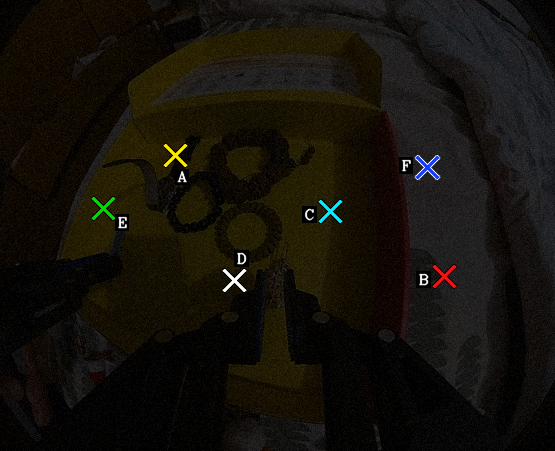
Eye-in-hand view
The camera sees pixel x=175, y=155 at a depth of 25.3 cm.
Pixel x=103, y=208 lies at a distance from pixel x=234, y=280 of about 20.8 cm.
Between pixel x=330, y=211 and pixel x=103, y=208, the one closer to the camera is pixel x=330, y=211.
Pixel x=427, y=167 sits 19.7 cm from the camera.
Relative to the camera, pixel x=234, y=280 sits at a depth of 17.0 cm.
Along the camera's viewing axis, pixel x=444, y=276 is 15.0 cm out.
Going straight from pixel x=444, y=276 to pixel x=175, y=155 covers 33.7 cm.
